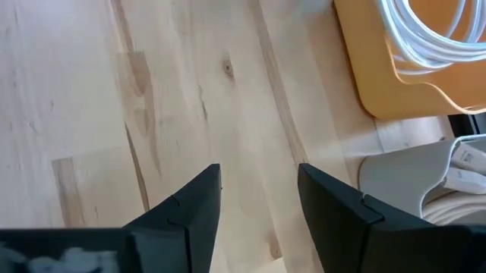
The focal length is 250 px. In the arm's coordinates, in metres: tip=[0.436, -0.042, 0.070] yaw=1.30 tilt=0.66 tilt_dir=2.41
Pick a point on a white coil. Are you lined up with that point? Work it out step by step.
White coil: pixel (425, 34)
Where the gripper would land if lowered straight down: (221, 184)
Gap right in the image ≈ 0.149 m
Gap up in the image ≈ 0.118 m
Image right, in the arm's axes = (cos(yaw), sin(yaw)) = (cos(1.30), sin(1.30)) = (0.267, 0.964)
Image up, in the arm's axes = (-sin(yaw), cos(yaw)) = (-0.964, 0.267)
Move = gap right × image right + gap up × image up = 0.149 × (0.267, 0.964) + 0.118 × (-0.964, 0.267) = (-0.074, 0.175) m
New position = tip + move = (0.436, -0.042) + (-0.074, 0.175) = (0.362, 0.133) m
Distance to move = √((-0.074)² + 0.175²) = 0.190 m
Lined up (within 0.02 m)? 0.190 ≥ 0.02, so no
